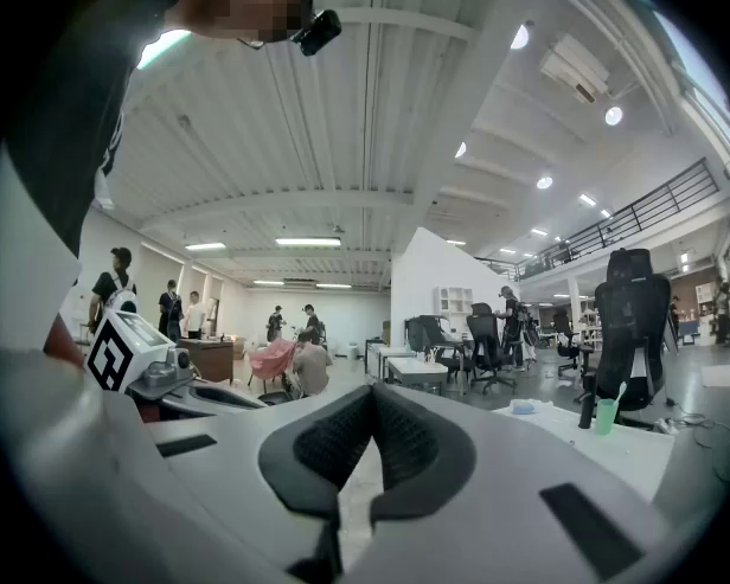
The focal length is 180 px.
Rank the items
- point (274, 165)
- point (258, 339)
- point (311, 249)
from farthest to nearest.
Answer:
point (258, 339) → point (311, 249) → point (274, 165)

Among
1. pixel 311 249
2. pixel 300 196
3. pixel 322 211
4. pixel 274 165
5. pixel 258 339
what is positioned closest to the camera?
pixel 274 165

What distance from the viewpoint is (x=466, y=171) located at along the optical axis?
15.535 feet

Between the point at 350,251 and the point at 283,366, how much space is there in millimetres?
2824

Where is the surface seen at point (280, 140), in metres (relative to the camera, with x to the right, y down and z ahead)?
(-0.914, -1.617, 1.502)

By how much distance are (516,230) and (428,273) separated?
5.192 m

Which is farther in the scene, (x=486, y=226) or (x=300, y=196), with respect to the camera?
(x=486, y=226)

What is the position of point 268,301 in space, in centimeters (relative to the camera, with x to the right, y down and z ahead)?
(-322.7, 30.6, 563.2)

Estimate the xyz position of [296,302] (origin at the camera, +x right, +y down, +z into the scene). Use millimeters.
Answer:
(-2234, 345, 5709)

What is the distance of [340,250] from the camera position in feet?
13.776

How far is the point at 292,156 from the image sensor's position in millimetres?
1739

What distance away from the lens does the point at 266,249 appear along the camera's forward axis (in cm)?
419.0

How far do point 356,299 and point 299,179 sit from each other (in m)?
4.070

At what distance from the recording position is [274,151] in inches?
64.34

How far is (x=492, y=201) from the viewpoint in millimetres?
5653

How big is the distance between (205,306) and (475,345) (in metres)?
7.273

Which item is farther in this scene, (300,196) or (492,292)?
(492,292)

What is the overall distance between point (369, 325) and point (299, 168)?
14.979ft

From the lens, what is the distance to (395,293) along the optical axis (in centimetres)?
368.4

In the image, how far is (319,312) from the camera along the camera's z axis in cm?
562.5

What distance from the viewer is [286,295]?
569.8cm

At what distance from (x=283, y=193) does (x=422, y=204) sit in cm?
195.9
